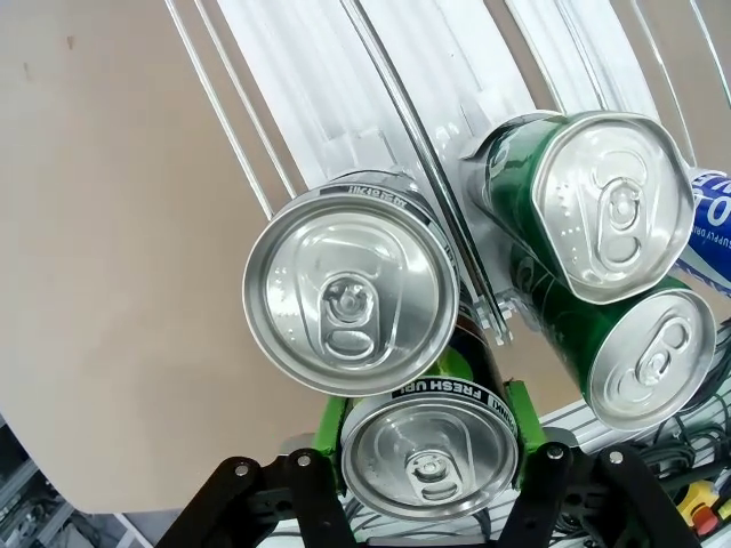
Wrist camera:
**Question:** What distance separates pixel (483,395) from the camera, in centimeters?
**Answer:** Maybe 10.5 cm.

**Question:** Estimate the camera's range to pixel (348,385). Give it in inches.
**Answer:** That's 4.2 in.

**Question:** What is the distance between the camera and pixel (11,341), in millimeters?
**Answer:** Around 306 mm.

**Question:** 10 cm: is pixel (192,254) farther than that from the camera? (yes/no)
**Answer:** Yes.

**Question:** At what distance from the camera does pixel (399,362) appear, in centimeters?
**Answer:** Roughly 10.4 cm.

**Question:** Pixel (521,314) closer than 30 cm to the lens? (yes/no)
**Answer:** Yes.

